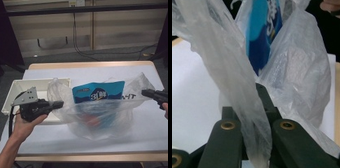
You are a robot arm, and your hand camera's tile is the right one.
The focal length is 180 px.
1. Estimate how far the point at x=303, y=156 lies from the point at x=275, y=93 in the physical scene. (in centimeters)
Looks like 11.0 cm.
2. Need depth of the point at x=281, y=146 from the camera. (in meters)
It's roughly 0.065 m from the lens.
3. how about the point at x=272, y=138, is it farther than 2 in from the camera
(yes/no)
yes
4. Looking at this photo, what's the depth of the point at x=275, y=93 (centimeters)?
About 16.6 cm from the camera.
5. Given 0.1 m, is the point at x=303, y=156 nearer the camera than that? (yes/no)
yes
